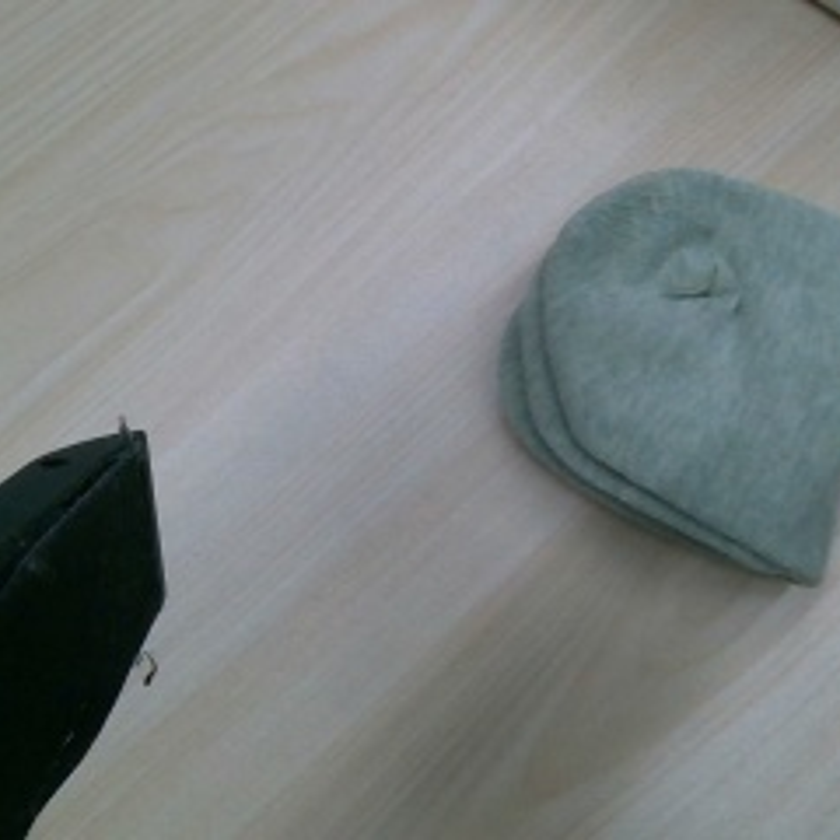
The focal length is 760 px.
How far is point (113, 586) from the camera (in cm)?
7.7
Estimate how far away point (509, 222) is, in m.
0.205
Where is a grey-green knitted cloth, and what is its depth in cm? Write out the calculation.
Position in the image: (719, 320)
Opposite edges: (637, 519), (770, 195)
Apparent size = sqrt((770 - 637)**2 + (519 - 195)**2) = 350 px
Actual size ~ 8.1 cm
Distance from the camera = focal length * actual size / apparent size = 760 * 8.1 / 350 = 17.6 cm
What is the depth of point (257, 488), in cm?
19.0
